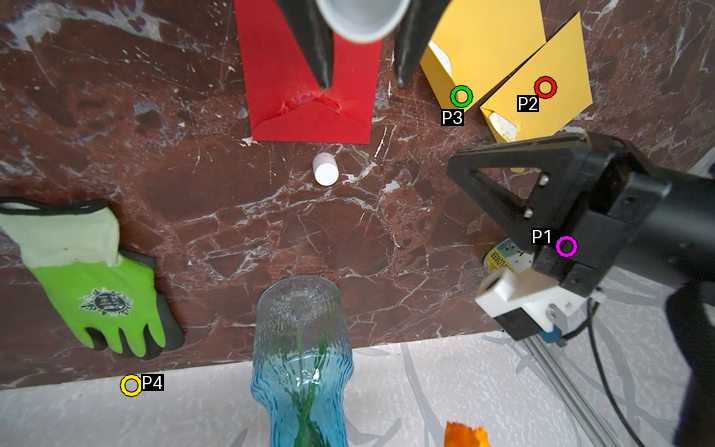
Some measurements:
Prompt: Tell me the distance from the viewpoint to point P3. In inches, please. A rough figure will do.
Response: 10 in.

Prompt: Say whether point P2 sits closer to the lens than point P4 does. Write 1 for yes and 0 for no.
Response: 1

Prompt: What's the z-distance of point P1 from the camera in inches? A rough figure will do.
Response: 5 in.

